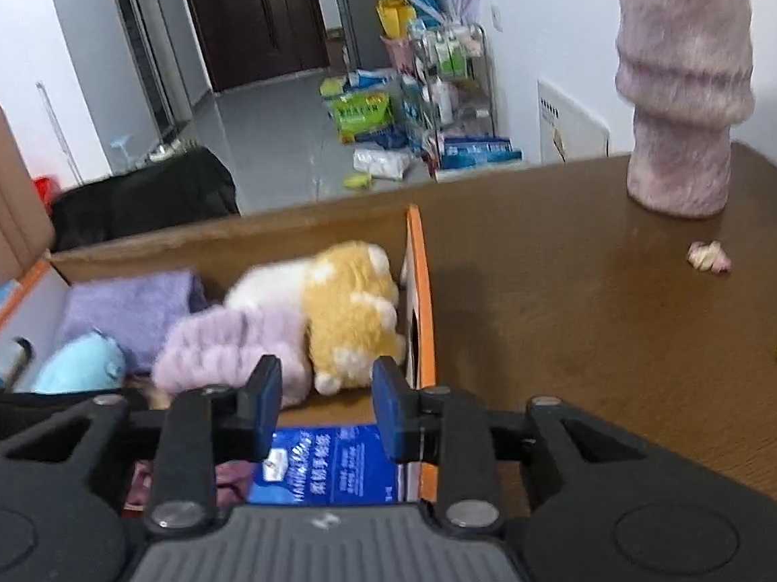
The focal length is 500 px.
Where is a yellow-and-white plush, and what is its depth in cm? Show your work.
Pixel: (350, 291)
Edges: (308, 323), (396, 311)
Span in pixels = √((396 - 308)² + (323 - 311)²) = 89 px
Physical span ≈ 5.3 cm
Distance = focal length · physical span / span in pixels = 500 · 5.3 / 89 = 29.8 cm
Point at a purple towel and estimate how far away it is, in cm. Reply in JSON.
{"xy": [137, 311], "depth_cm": 36.6}
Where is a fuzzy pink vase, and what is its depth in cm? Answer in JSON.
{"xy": [687, 11], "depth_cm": 26.9}
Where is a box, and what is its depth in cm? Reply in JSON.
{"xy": [219, 251], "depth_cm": 37.4}
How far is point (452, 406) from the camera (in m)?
0.093
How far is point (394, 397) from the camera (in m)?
0.105
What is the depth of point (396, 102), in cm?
251.5
